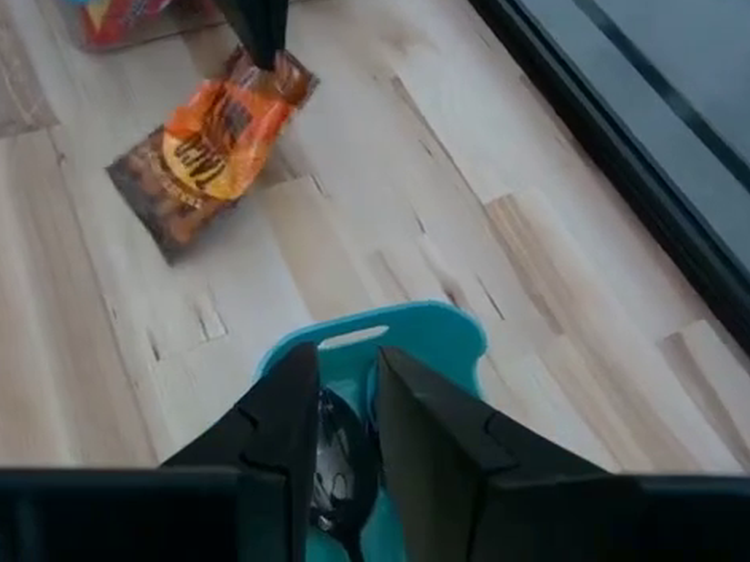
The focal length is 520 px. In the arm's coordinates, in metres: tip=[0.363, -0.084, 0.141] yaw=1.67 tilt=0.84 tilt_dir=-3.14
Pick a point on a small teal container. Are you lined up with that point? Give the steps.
Small teal container: pixel (425, 328)
Where the gripper would land if lowered straight down: (287, 465)
Offset right in the image ≈ 0.056 m
Offset up in the image ≈ 0.053 m
Image right, in the arm's axes = (cos(yaw), sin(yaw)) = (cos(1.67), sin(1.67)) = (-0.099, 0.995)
Image up, in the arm's axes = (-sin(yaw), cos(yaw)) = (-0.995, -0.099)
Move = offset right × image right + offset up × image up = 0.056 × (-0.099, 0.995) + 0.053 × (-0.995, -0.099) = (-0.058, 0.050) m
Target = tip + move = (0.363, -0.084) + (-0.058, 0.050) = (0.305, -0.034) m
Distance to move = √((-0.058)² + 0.050²) = 0.077 m
Lined up (within 0.02 m)? 0.077 ≥ 0.02, so no
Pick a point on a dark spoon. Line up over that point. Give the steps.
Dark spoon: pixel (344, 491)
Where the gripper would land if lowered straight down: (287, 465)
Offset right in the image ≈ 0.024 m
Offset up in the image ≈ -0.012 m
Image right, in the arm's axes = (cos(yaw), sin(yaw)) = (cos(1.67), sin(1.67)) = (-0.099, 0.995)
Image up, in the arm's axes = (-sin(yaw), cos(yaw)) = (-0.995, -0.099)
Move = offset right × image right + offset up × image up = 0.024 × (-0.099, 0.995) + (-0.012) × (-0.995, -0.099) = (0.010, 0.025) m
Target = tip + move = (0.363, -0.084) + (0.010, 0.025) = (0.373, -0.059) m
Distance to move = √(0.010² + 0.025²) = 0.027 m
Lined up before moving (within 0.02 m)? 0.027 ≥ 0.02, so no
